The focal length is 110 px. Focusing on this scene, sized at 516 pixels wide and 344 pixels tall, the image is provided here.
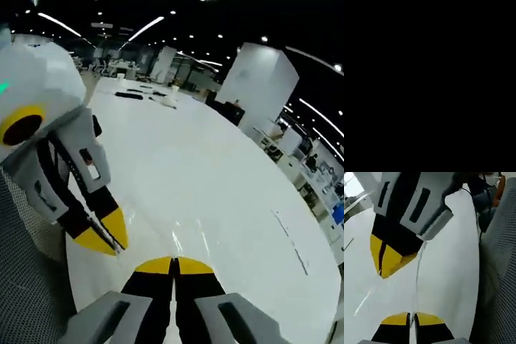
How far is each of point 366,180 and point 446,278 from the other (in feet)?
15.46

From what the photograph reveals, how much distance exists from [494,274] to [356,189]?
5814mm

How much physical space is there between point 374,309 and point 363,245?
0.31m

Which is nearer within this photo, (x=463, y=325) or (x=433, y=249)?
(x=463, y=325)

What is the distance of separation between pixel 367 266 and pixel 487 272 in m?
0.32

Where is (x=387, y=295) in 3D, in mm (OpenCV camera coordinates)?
(-88, 82, 224)

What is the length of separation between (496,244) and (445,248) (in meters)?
0.12

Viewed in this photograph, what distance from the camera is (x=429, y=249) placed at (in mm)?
281

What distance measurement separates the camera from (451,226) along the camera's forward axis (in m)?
0.32

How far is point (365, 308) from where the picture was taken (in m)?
0.21

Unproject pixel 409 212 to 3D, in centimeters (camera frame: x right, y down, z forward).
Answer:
(-1.5, -3.6, 8.4)

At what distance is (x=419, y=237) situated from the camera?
89 millimetres

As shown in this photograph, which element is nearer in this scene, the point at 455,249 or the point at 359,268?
the point at 455,249

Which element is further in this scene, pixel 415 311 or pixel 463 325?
pixel 415 311

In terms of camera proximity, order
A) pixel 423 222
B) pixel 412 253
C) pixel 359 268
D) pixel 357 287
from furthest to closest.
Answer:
pixel 359 268 > pixel 357 287 > pixel 412 253 > pixel 423 222

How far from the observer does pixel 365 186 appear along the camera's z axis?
3.26 metres

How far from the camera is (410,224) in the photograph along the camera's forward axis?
8.6 centimetres

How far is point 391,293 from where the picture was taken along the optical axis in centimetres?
22.6

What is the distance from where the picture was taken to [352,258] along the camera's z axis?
0.37m

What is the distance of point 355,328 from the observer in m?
0.18

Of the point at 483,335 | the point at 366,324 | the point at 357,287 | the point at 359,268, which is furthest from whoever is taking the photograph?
the point at 359,268

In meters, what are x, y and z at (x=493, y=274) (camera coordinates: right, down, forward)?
(0.110, 0.027, 0.174)

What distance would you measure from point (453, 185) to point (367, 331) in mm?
268
